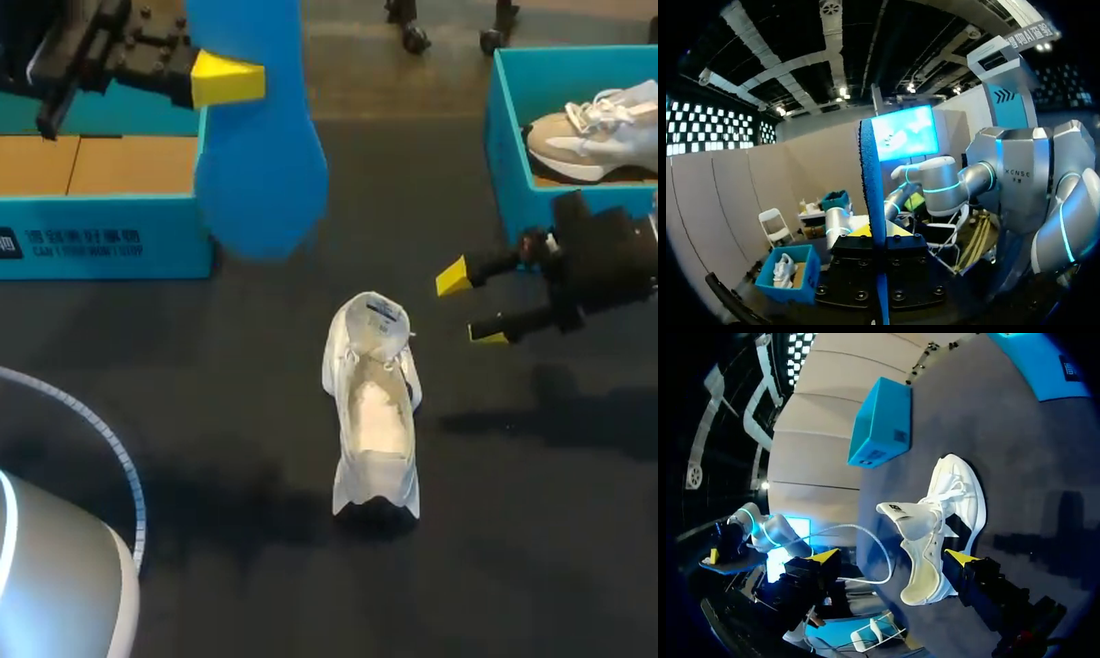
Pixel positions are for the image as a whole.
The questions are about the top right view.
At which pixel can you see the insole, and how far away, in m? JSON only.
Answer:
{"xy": [871, 190], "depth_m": 0.071}

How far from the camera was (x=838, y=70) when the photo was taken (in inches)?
161.12

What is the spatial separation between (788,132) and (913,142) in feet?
23.777

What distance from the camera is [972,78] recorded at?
503.6cm

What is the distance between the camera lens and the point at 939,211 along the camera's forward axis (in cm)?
39.5

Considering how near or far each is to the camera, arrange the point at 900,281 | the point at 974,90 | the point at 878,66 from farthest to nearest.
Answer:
the point at 878,66, the point at 974,90, the point at 900,281

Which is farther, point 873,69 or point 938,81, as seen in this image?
point 938,81

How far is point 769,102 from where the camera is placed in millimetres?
4439

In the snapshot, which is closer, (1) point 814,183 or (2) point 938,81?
(1) point 814,183

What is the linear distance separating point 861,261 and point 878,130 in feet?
6.500

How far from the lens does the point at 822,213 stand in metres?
1.716

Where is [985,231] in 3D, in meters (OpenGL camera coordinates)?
(1.494, -0.941, -1.502)

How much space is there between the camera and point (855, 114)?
6.869 metres

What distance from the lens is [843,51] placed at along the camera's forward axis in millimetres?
3216

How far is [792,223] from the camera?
228.3 centimetres

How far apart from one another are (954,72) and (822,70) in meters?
5.626

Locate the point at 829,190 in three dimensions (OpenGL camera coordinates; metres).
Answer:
(-0.957, -0.437, -2.459)

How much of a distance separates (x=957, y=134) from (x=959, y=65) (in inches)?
178.91
